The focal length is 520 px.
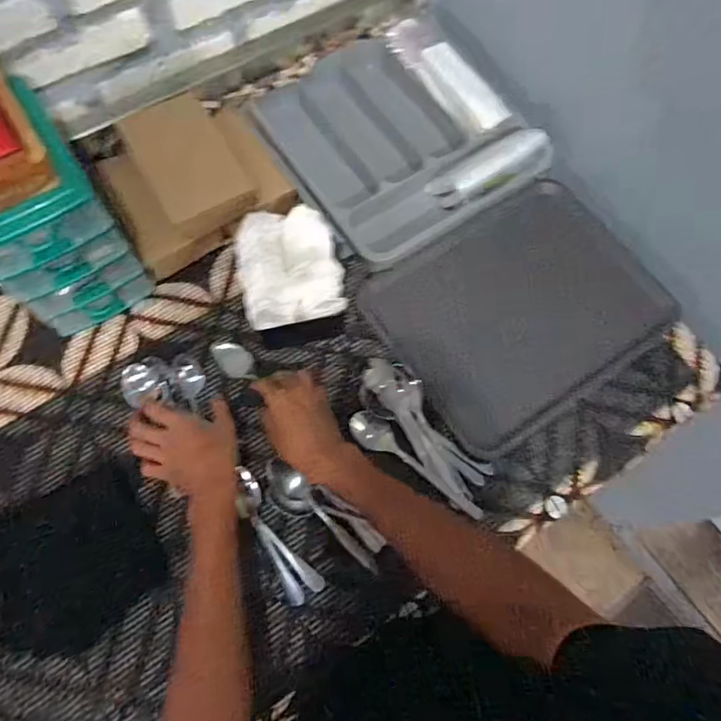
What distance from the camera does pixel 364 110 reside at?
30.38 inches

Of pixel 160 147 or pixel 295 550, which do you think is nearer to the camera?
pixel 295 550

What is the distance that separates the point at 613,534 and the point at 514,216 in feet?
3.458

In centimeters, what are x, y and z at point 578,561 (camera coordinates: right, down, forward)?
(59.5, 54.9, 142.1)

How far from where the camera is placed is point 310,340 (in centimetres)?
68.0

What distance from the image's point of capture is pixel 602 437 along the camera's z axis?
644 mm

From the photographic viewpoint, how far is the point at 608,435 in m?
0.646

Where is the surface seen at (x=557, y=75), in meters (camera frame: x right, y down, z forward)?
(0.270, -0.391, 0.717)

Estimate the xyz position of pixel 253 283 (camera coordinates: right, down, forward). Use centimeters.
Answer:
(-12.2, -8.9, 59.9)

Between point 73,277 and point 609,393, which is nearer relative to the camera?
point 73,277

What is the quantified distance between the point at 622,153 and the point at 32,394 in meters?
0.813

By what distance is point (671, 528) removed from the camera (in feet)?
4.287

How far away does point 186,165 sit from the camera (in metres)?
0.666

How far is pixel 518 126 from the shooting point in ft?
2.379

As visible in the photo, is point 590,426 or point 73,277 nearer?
point 73,277

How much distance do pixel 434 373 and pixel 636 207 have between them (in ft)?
1.132

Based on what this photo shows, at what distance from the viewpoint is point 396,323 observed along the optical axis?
0.690 metres

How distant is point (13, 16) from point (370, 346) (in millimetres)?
522

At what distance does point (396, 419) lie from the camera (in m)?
0.632

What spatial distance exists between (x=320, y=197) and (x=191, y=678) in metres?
0.560

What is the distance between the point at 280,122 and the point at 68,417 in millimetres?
485
